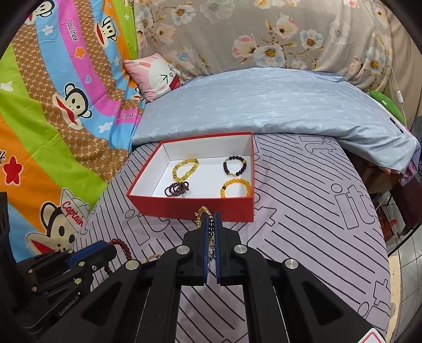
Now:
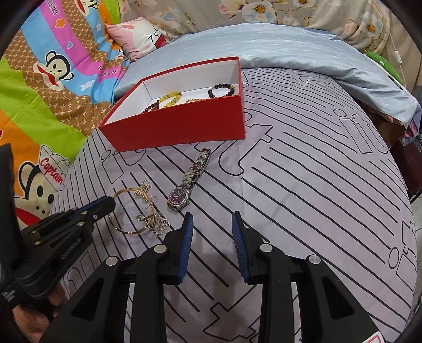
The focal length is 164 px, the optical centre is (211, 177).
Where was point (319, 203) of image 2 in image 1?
hidden
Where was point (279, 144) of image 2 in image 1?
[280, 227]
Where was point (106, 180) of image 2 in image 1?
[133, 240]
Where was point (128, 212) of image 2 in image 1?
hidden
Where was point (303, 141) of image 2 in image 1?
[300, 223]
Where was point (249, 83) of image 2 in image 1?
[260, 156]
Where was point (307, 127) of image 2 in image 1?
[305, 208]
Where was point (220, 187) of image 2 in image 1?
hidden
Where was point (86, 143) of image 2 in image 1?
[107, 192]
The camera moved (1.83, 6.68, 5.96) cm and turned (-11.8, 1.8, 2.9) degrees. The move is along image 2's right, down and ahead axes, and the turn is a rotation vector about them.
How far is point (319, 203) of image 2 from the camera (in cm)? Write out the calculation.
In image 1: hidden, so can't triangulate
Depth ≈ 14.1 cm
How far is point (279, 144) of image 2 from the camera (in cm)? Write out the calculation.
In image 1: (280, 227)
Lens distortion: too large to triangulate
Depth ≈ 19.4 cm
